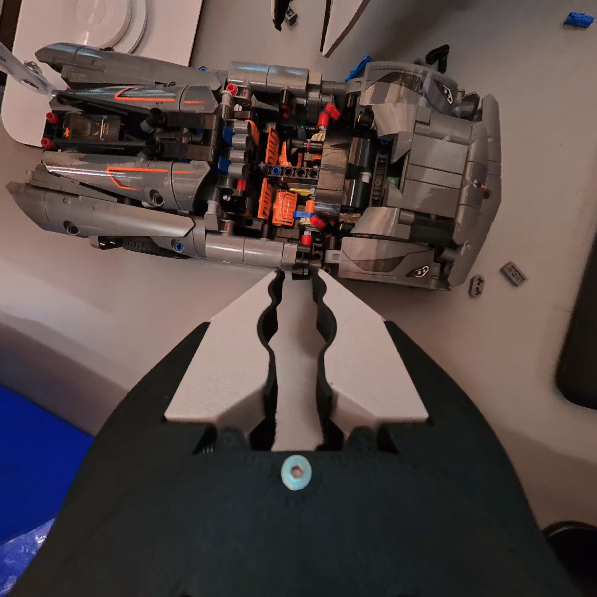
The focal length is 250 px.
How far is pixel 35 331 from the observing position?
0.23 m

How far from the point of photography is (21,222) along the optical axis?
22.9 cm

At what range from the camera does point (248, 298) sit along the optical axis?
0.11 metres

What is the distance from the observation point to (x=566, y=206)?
17.5 centimetres

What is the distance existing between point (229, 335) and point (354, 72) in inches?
8.56

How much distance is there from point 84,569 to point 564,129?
0.30 m

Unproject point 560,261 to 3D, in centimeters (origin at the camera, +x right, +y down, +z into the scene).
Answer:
(18.4, -2.6, 17.6)

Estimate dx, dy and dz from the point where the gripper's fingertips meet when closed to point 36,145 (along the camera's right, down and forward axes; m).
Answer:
(-0.233, -0.120, 0.070)

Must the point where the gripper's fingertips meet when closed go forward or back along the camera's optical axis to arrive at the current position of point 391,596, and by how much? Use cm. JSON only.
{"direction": "back", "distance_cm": 11.6}

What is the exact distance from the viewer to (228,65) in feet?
0.67

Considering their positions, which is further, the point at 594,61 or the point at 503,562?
the point at 594,61

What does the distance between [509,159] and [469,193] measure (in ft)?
0.27

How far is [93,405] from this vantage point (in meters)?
0.22

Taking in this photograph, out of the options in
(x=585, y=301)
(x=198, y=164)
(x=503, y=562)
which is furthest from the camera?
(x=585, y=301)

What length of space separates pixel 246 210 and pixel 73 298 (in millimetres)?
187

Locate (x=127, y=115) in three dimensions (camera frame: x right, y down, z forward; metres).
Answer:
(-0.094, -0.100, 0.137)

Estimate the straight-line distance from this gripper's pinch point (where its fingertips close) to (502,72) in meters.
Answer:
0.21

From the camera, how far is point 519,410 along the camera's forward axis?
0.18 metres

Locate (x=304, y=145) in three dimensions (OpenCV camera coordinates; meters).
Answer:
(0.004, -0.095, 0.155)

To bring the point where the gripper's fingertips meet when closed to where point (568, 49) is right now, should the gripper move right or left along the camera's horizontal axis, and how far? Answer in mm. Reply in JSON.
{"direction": "right", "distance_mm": 187}

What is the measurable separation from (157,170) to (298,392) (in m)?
0.17

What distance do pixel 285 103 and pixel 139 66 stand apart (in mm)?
89

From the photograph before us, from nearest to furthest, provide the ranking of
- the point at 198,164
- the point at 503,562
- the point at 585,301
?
the point at 503,562 → the point at 198,164 → the point at 585,301

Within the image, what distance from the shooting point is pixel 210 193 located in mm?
148

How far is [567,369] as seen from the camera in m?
0.17

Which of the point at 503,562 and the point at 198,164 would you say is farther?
the point at 198,164
